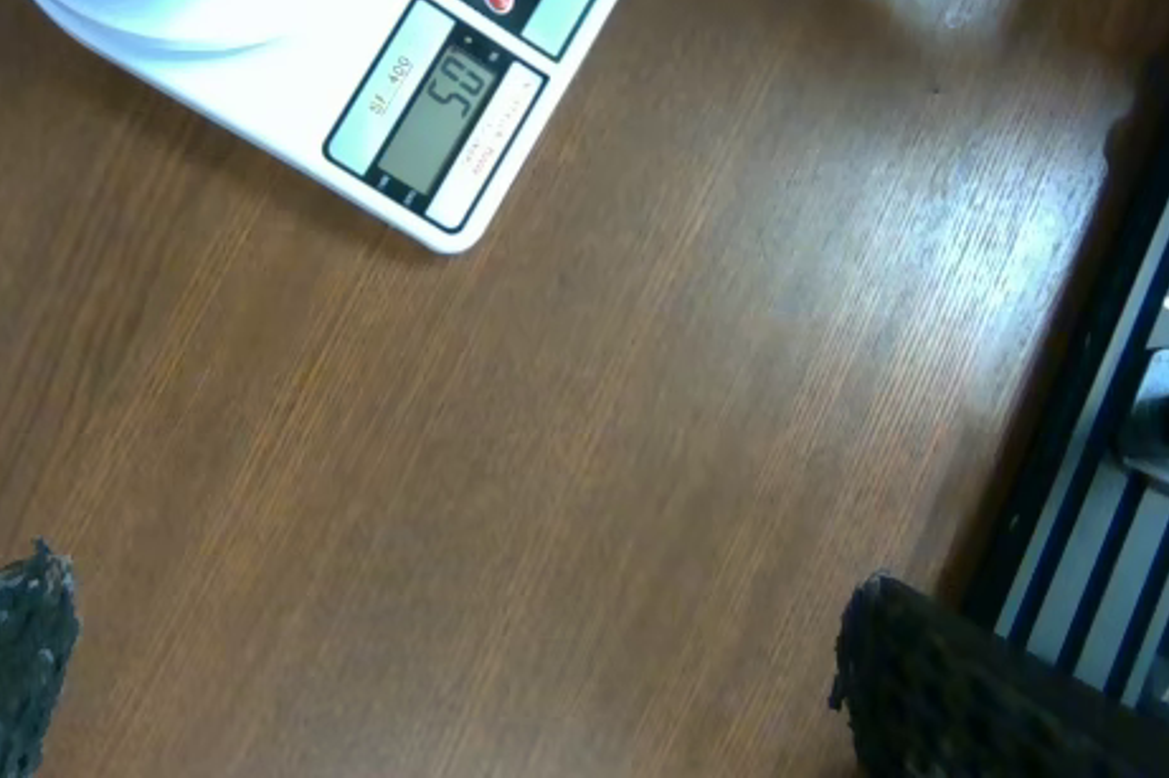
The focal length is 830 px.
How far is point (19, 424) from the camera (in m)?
0.288
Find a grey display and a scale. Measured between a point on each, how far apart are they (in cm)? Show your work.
Grey display: at (455, 89), depth: about 28.9 cm
Scale: at (381, 44), depth: about 28.4 cm
Difference in the image plane: about 2.9 cm
Depth difference = 28.9 - 28.4 = 0.5 cm
Distance = sqrt(difference in the image plane^2 + depth difference^2) = sqrt(2.9^2 + 0.5^2) = 2.9 cm
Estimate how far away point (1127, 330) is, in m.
0.305
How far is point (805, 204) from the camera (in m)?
0.316
